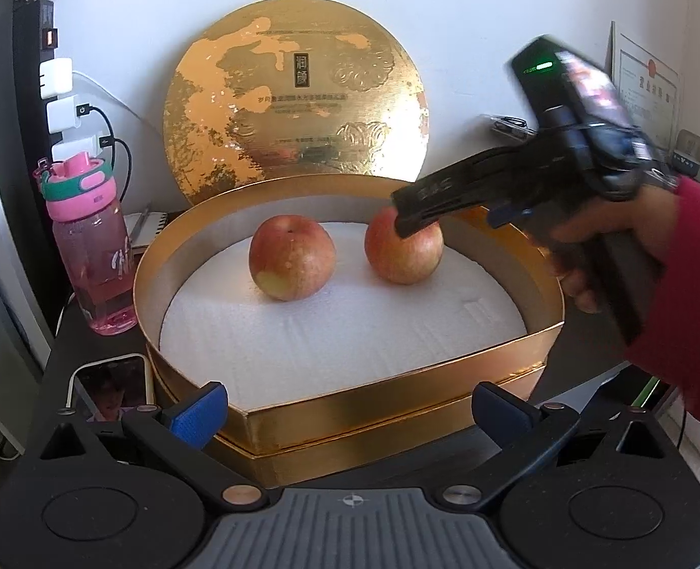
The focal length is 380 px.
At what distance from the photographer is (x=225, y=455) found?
0.683 ft

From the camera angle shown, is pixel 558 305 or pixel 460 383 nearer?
pixel 460 383

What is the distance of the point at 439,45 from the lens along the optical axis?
522 mm

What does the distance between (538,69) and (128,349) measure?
38.6 centimetres

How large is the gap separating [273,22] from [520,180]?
1.315 feet

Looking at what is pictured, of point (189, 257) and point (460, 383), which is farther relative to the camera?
point (189, 257)

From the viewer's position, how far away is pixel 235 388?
267 mm

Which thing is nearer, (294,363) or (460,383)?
(460,383)

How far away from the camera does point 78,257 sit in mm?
267

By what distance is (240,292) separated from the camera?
35.9 centimetres

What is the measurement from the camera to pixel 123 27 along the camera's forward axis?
363 mm

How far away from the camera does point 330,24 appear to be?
1.367 ft

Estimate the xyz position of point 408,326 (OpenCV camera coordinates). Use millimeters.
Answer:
(53, 38, 337)

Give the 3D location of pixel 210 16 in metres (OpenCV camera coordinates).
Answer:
(-0.196, -0.379, 0.403)

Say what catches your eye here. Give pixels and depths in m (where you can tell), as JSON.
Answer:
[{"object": "gold lid", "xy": [294, 106], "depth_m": 0.438}, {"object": "phone", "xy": [112, 386], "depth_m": 0.257}, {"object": "round gold box", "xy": [400, 394], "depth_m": 0.207}, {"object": "pink water bottle", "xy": [92, 247]}, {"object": "framed certificate", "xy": [645, 86], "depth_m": 0.630}]

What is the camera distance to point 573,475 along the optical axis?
0.057m

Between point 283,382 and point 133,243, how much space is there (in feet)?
1.018

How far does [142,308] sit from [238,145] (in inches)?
10.31
